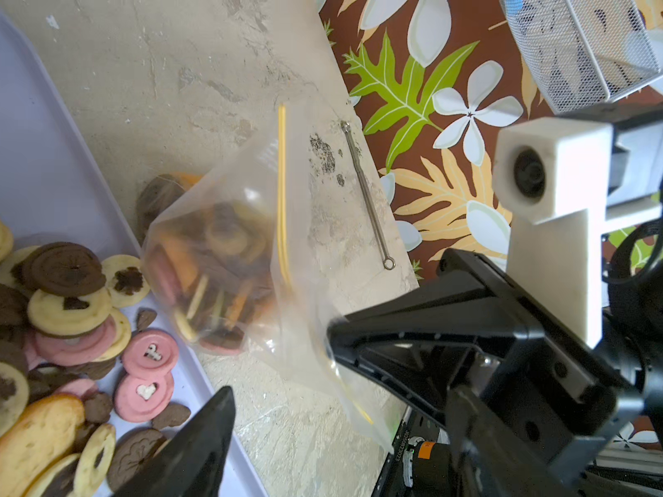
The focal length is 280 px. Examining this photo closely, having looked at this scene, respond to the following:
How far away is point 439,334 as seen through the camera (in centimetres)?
11.7

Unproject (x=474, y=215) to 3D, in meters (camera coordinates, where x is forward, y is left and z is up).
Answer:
(0.520, -0.274, 0.059)

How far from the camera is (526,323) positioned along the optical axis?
11.2 centimetres

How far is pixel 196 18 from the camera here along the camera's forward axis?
11.34 inches

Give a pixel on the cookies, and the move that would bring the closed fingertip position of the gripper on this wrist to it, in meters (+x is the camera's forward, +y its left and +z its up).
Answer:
(65, 301), offset (0.050, 0.137, 0.025)

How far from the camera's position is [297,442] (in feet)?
0.858

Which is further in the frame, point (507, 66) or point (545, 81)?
point (507, 66)

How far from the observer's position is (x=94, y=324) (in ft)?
0.487

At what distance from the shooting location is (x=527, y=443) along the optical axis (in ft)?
0.372

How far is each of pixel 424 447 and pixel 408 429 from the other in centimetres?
3.2

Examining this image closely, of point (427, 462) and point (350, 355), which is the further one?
point (427, 462)

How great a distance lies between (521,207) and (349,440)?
30.0 cm

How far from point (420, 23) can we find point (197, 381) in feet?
1.939

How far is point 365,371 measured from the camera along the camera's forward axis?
0.131 m

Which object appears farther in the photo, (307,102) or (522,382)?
(307,102)

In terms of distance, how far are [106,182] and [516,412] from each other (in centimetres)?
25.6

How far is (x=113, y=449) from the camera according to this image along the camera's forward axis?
162mm

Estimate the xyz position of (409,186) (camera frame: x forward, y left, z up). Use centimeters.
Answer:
(57.4, -16.4, 12.0)
